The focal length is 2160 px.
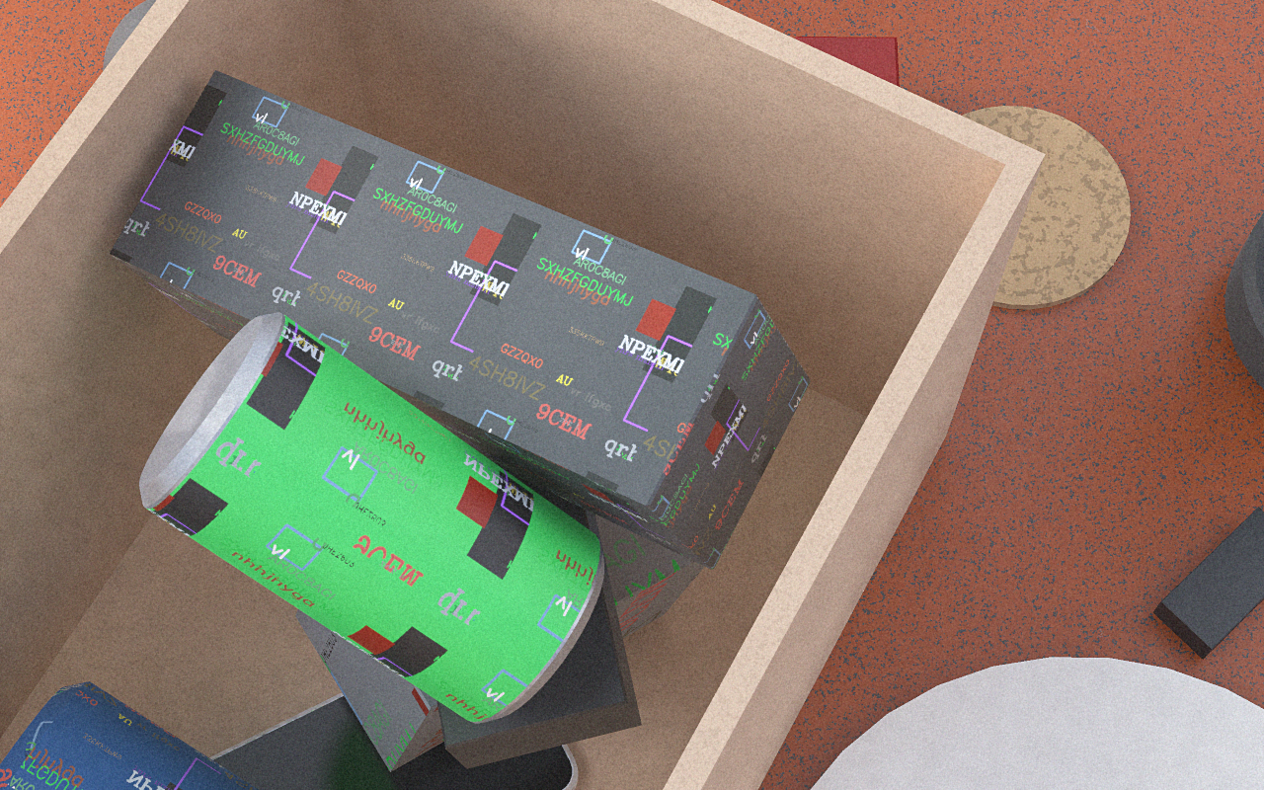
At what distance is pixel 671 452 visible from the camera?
1.947 feet

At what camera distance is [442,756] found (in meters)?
0.777

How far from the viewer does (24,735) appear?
68.6 cm

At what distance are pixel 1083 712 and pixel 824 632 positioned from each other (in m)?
0.125

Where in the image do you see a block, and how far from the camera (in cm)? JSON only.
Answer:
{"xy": [1219, 590], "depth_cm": 79.9}

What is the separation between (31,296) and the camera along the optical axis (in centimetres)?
65.3

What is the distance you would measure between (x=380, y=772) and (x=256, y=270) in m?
0.216

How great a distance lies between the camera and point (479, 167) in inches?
32.49

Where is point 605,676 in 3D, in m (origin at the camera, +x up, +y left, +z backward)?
(-0.086, 0.008, -0.656)

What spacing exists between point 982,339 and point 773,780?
0.197 meters

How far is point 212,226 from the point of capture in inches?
25.91

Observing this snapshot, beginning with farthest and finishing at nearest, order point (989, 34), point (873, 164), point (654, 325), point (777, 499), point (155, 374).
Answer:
point (989, 34)
point (777, 499)
point (155, 374)
point (873, 164)
point (654, 325)

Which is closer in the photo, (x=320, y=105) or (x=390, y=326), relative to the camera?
(x=390, y=326)

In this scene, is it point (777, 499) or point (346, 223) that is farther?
point (777, 499)

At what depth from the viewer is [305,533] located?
58.4 cm

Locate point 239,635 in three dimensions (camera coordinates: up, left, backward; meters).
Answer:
(-0.090, 0.146, -0.804)

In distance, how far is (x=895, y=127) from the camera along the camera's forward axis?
0.649 meters

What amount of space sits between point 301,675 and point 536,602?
0.729ft
